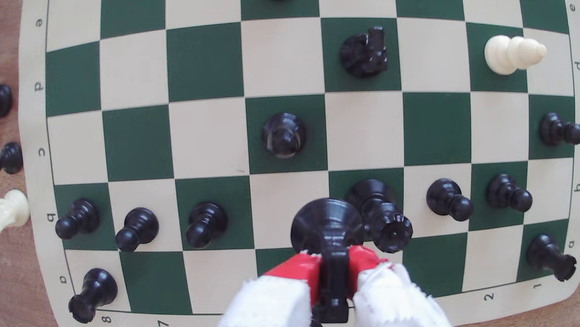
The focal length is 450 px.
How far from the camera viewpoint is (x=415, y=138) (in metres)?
0.208

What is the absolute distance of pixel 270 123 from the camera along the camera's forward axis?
0.662 feet

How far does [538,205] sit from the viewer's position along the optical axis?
215mm

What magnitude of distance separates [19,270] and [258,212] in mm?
160

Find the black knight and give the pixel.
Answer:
[329,230]

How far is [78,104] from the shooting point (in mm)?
202

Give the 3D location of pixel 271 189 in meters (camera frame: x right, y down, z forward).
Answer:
(-0.009, 0.012, 0.211)

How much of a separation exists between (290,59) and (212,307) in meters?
0.131

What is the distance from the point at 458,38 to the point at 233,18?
4.33 inches

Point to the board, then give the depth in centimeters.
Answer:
(205, 136), 20.6 centimeters

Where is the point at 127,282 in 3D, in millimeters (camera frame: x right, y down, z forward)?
(-88, 63, 217)

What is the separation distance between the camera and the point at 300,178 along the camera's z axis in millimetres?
210

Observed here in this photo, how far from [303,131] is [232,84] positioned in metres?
0.040

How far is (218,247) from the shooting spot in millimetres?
214

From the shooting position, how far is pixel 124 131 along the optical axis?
0.672 feet

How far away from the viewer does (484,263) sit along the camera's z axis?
8.65 inches
